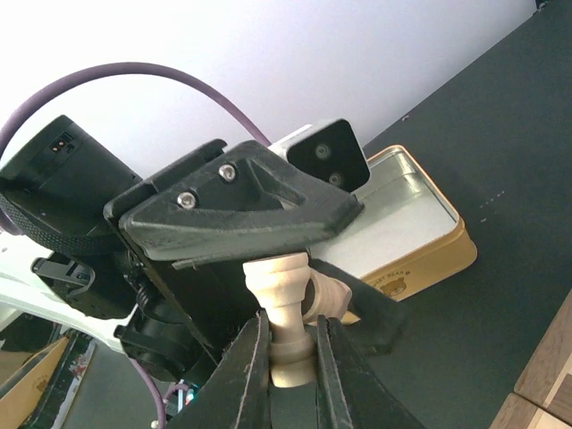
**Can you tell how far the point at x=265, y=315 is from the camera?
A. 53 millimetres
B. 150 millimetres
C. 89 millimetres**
C

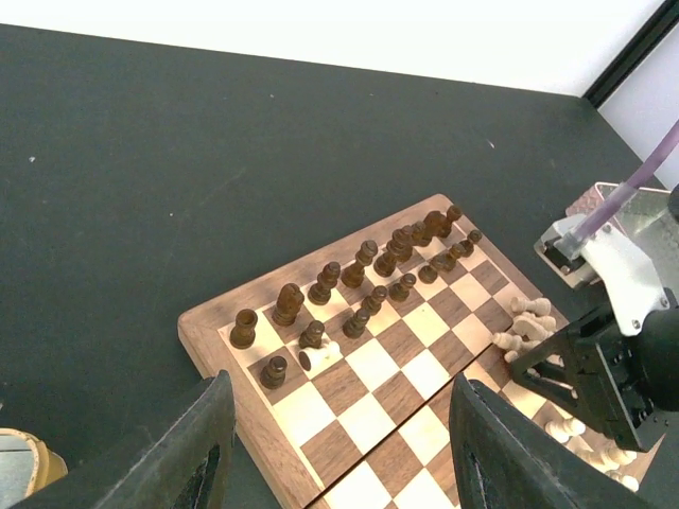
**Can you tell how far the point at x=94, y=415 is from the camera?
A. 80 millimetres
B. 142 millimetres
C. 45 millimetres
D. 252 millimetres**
D

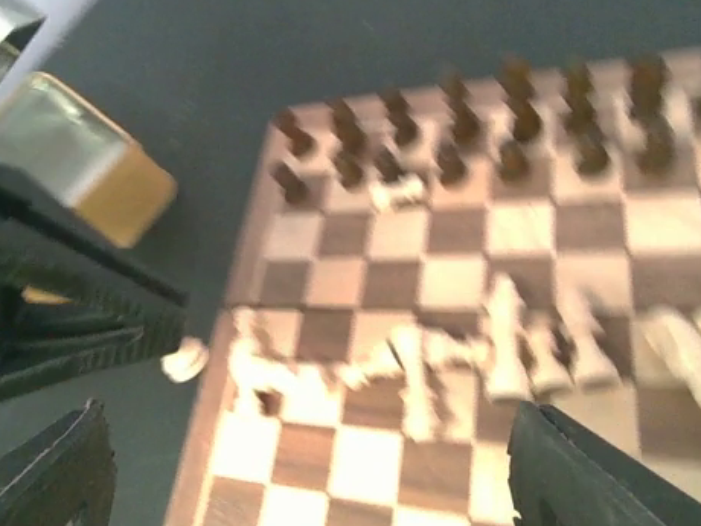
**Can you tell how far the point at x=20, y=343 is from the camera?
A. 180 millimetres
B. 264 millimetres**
A

